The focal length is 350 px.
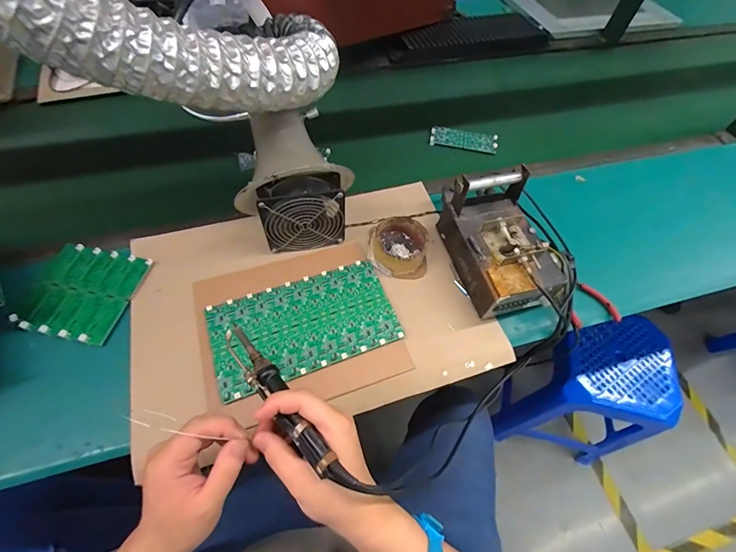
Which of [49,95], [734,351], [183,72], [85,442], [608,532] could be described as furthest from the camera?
[734,351]

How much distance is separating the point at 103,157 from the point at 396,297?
616 mm

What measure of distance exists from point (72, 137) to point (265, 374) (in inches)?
28.68

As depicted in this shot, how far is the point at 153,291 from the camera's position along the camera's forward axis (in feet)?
1.705

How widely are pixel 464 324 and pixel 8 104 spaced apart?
100.7cm

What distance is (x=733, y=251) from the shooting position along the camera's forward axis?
63.3cm

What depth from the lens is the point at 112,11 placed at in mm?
298

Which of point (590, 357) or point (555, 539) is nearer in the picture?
point (590, 357)

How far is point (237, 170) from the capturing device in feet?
2.169

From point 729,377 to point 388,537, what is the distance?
5.182 feet

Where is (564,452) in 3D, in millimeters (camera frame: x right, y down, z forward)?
(634, 569, 1142)

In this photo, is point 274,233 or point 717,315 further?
point 717,315

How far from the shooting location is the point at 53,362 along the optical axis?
45.7cm

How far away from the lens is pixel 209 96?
381 millimetres

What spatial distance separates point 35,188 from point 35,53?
1.513ft

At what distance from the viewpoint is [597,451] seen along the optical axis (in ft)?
3.465

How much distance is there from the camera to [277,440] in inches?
13.01

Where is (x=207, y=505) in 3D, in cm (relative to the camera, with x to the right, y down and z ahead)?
(-13.8, 19.7, 30.4)

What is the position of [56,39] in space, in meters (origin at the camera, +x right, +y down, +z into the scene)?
(-0.250, -0.190, 0.285)

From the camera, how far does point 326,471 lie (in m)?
0.298

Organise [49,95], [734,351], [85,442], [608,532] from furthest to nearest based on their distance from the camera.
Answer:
[734,351] > [608,532] > [49,95] > [85,442]

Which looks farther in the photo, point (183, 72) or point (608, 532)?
point (608, 532)

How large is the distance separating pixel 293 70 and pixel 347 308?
312 mm
